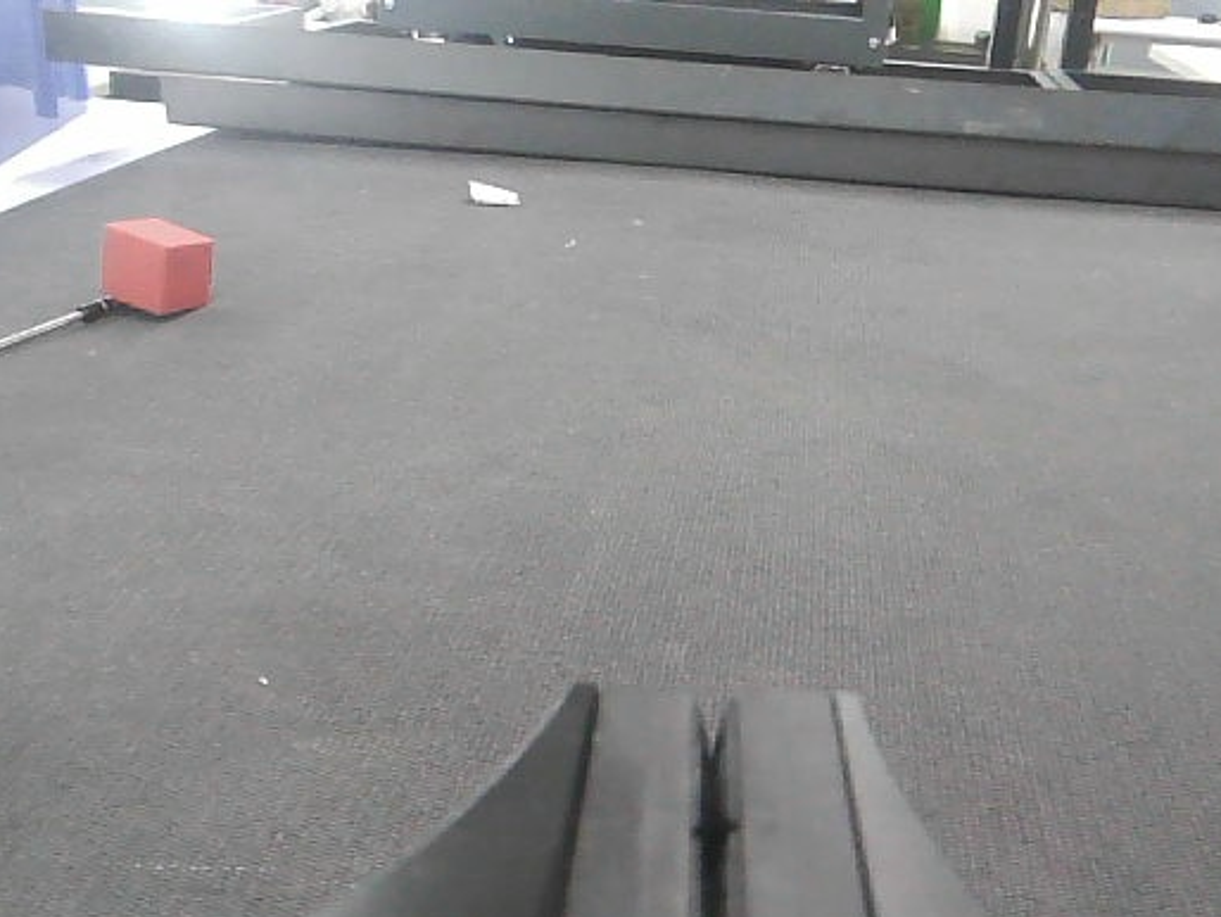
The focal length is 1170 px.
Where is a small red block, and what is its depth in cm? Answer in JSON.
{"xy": [157, 262], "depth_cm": 56.8}
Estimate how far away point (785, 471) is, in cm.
47.1
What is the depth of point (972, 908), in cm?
8.5
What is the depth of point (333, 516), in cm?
41.3
